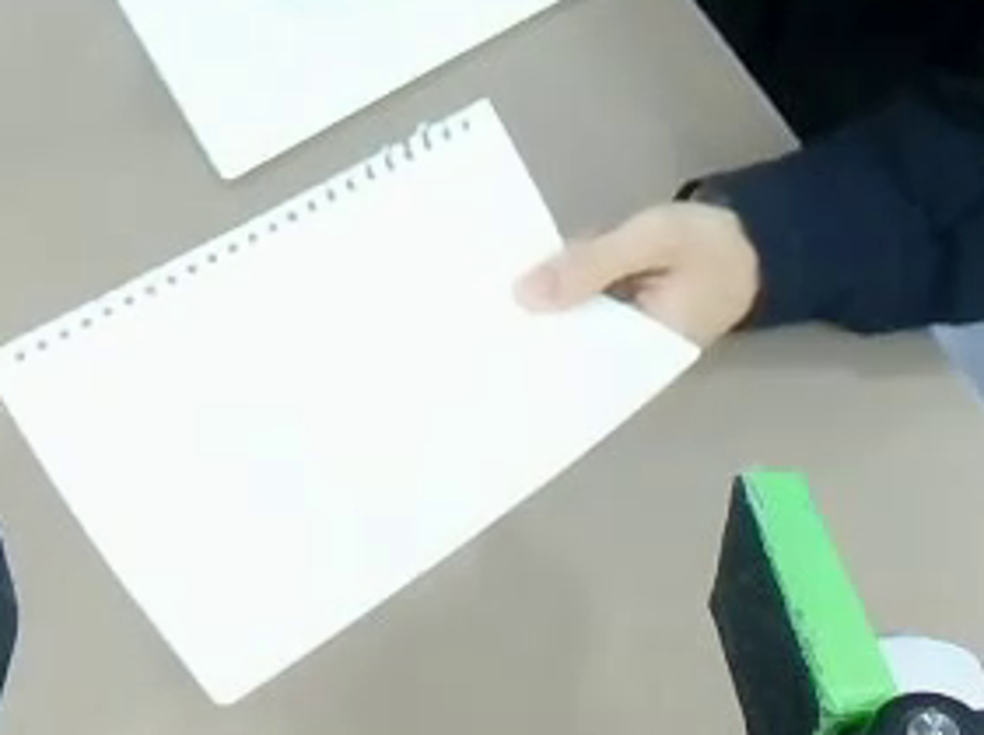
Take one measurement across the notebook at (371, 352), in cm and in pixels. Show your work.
Physical size ~ 24.7 cm
Opposite edges: (92, 541), (556, 227)
Size in the image = sqrt((556 - 92)**2 + (541 - 227)**2) = 560 px
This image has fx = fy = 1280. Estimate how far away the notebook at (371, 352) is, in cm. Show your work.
Distance = focal length * physical size / size in the image = 1280 * 24.7 / 560 = 56.5 cm
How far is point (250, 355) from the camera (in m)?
0.546
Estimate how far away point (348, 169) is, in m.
0.580
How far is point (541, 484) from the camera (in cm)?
54.0
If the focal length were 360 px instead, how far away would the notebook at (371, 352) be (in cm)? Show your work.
Distance = focal length * physical size / size in the image = 360 * 24.7 / 560 = 15.9 cm
